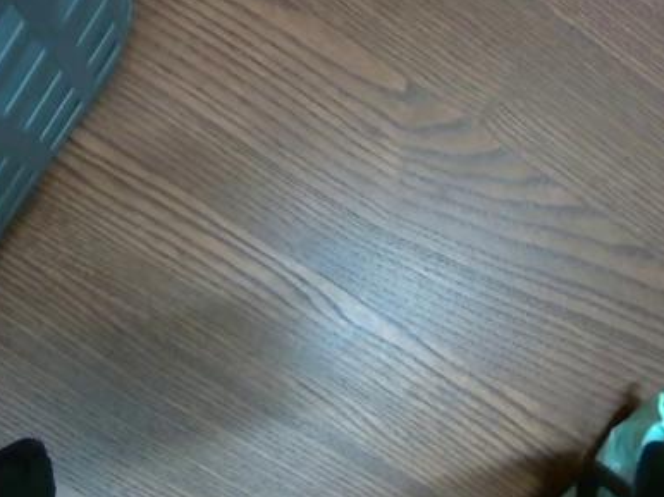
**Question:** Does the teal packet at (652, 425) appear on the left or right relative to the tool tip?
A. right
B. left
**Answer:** A.

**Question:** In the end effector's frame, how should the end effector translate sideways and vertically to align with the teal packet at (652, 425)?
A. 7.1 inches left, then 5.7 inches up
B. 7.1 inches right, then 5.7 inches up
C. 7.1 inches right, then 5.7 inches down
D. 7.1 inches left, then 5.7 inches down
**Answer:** C.

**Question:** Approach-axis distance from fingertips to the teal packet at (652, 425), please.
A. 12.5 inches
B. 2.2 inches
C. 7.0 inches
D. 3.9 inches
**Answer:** C.

